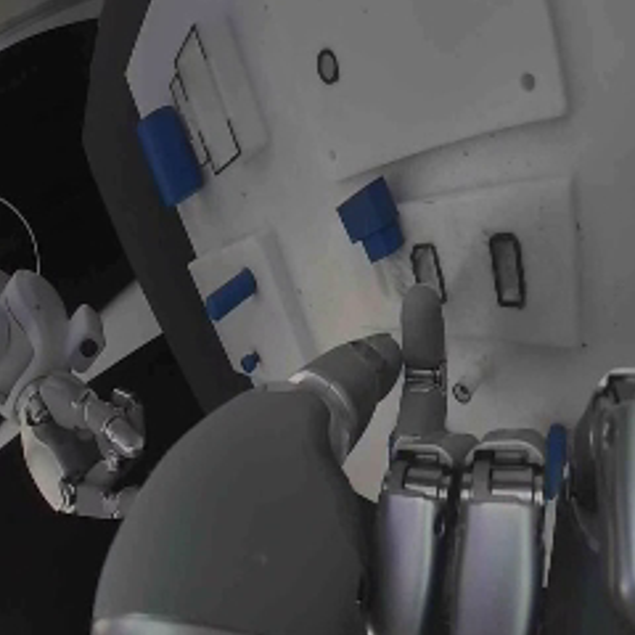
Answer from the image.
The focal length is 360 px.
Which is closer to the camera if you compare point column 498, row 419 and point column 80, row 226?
point column 498, row 419

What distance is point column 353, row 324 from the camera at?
~8.5 inches

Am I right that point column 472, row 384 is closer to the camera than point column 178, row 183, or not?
yes

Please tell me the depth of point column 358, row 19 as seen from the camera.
~4.8 inches

